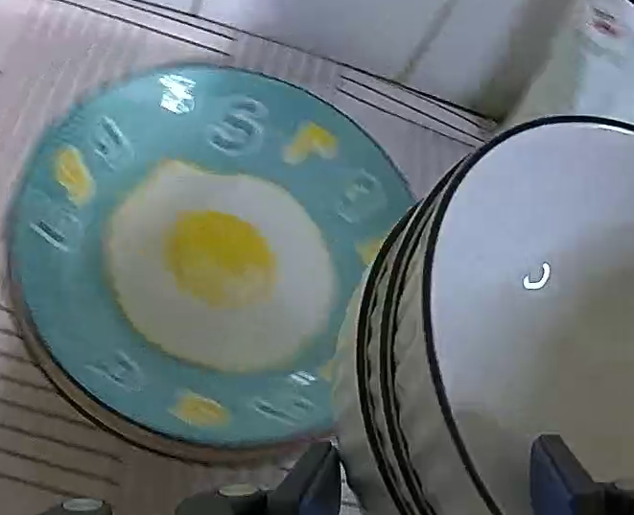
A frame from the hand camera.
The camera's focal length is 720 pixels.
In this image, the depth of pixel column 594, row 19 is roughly 383 mm.
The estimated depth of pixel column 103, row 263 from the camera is 313 mm.
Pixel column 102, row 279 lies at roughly 308 mm from the camera.
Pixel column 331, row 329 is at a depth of 331 mm.
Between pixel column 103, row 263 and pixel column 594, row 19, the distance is 301 mm.
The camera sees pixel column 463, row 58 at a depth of 463 mm.
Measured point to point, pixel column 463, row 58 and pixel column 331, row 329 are 231 mm apart.
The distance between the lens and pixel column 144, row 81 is 347 mm.
